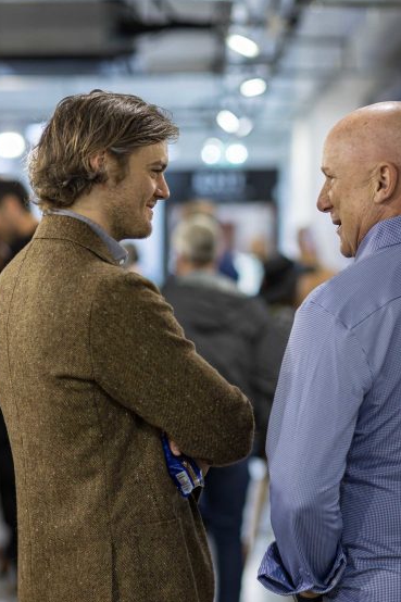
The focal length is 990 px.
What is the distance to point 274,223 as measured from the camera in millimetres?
14547

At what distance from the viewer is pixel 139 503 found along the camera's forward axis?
5.32 ft

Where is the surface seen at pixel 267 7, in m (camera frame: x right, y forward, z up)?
(0.48, 6.96, 2.08)

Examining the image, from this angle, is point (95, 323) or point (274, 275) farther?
point (274, 275)

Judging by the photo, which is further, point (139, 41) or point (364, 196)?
point (139, 41)

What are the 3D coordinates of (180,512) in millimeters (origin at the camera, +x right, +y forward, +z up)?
(-33, 1684, -358)

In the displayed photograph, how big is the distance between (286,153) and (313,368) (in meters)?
16.7

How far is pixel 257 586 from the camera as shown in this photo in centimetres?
504

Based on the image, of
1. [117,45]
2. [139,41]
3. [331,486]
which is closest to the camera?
[331,486]

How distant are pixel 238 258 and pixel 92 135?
13315 mm

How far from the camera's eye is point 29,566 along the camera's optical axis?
1715 mm

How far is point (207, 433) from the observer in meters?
1.66

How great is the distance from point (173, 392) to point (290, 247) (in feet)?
44.6

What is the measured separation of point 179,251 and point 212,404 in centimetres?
230

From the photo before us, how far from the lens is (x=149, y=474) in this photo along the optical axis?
163cm

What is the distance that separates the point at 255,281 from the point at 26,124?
432cm

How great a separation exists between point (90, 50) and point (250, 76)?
232 centimetres

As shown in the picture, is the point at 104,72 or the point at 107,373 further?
the point at 104,72

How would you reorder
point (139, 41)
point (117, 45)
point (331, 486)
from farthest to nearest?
point (139, 41)
point (117, 45)
point (331, 486)

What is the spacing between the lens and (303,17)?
811cm

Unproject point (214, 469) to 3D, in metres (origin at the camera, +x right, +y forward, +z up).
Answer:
(0.06, 3.91, -0.67)

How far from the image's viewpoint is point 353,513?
1.57m

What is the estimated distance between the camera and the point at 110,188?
1.71m
